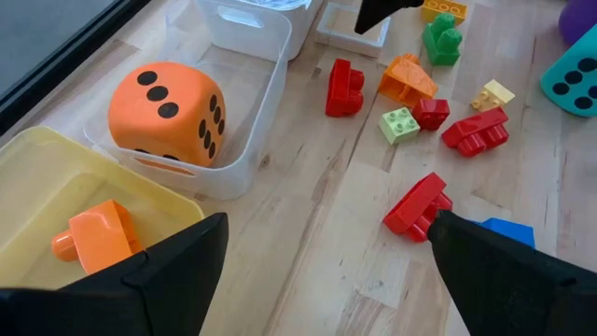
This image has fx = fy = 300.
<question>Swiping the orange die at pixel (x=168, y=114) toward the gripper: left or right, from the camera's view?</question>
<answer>Right</answer>
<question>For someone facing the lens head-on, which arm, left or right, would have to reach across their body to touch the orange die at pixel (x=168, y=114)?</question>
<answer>Left</answer>
